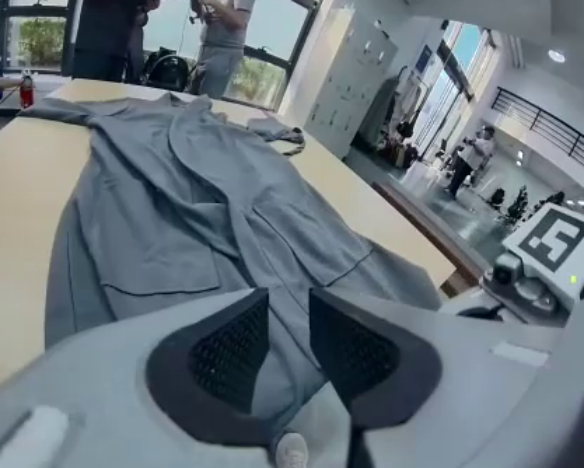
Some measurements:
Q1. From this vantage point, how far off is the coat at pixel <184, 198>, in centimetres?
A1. 27.6 centimetres.

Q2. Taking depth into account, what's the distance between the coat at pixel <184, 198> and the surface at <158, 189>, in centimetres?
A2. 3.7 centimetres.

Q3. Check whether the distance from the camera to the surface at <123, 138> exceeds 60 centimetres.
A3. No.

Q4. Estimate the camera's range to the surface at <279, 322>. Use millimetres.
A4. 221 millimetres.

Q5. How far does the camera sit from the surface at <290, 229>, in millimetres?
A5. 338 millimetres.

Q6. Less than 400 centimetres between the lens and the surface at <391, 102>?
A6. Yes.

